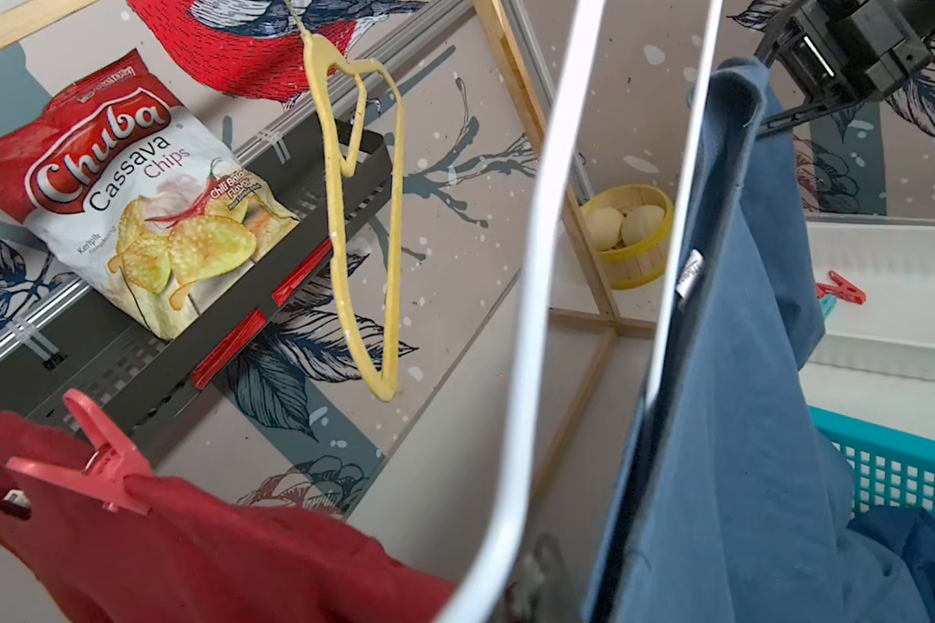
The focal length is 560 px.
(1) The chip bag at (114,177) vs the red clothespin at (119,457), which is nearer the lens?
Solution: red clothespin
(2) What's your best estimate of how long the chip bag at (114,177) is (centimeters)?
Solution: 23.1
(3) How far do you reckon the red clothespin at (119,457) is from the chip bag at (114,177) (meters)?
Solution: 0.395
